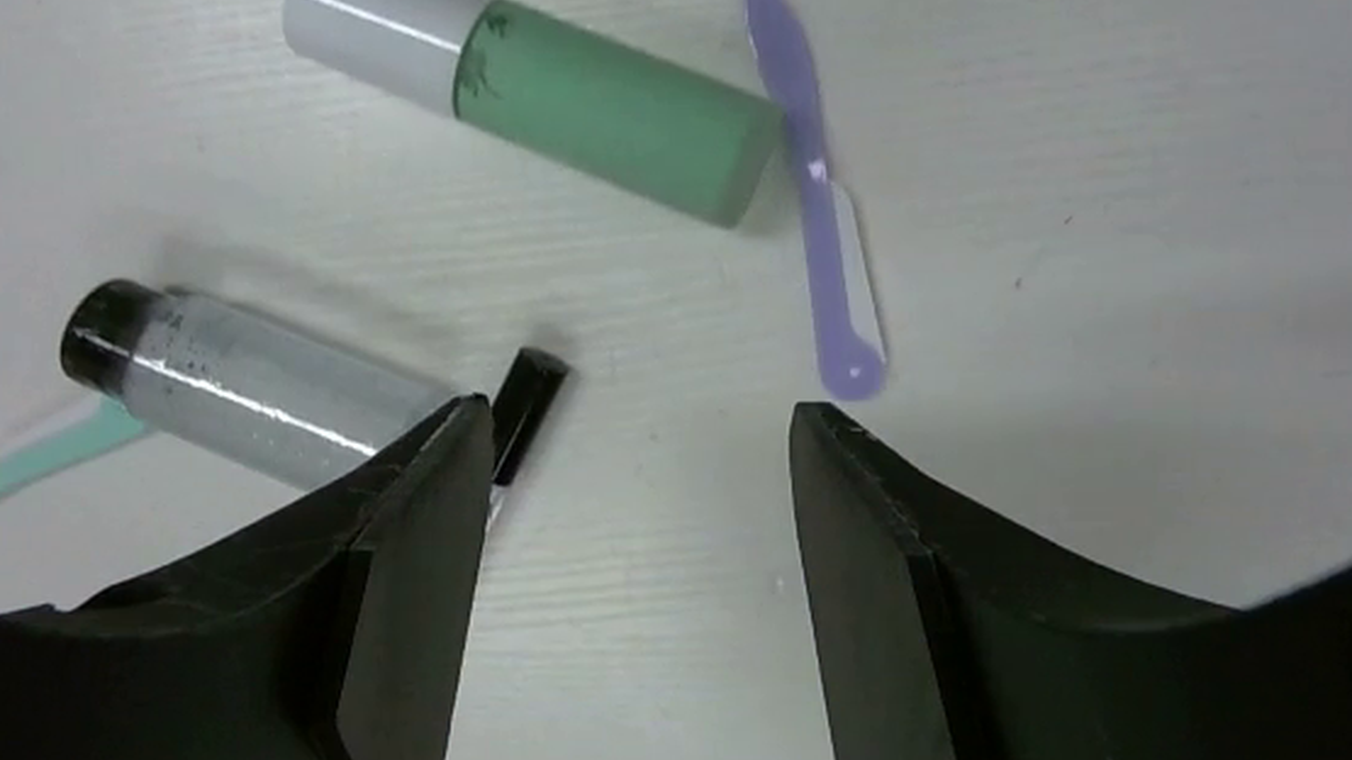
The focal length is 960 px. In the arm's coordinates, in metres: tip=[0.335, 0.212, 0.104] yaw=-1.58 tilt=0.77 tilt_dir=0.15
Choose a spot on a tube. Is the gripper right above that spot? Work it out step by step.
Tube: at (573, 110)
Spot straight below the gripper: (701, 335)
Offset right in the image ≈ -0.025 m
Offset up in the image ≈ 0.054 m
Image right, in the arm's axes = (cos(yaw), sin(yaw)) = (cos(-1.58), sin(-1.58)) = (-0.009, -1.000)
Image up, in the arm's axes = (-sin(yaw), cos(yaw)) = (1.000, -0.009)
Move = offset right × image right + offset up × image up = -0.025 × (-0.009, -1.000) + 0.054 × (1.000, -0.009) = (0.054, 0.025) m
Goal = tip + move = (0.335, 0.212) + (0.054, 0.025) = (0.389, 0.237) m
Distance to move = √(0.054² + 0.025²) = 0.060 m
Lined up (within 0.02 m)? 0.060 ≥ 0.02, so no
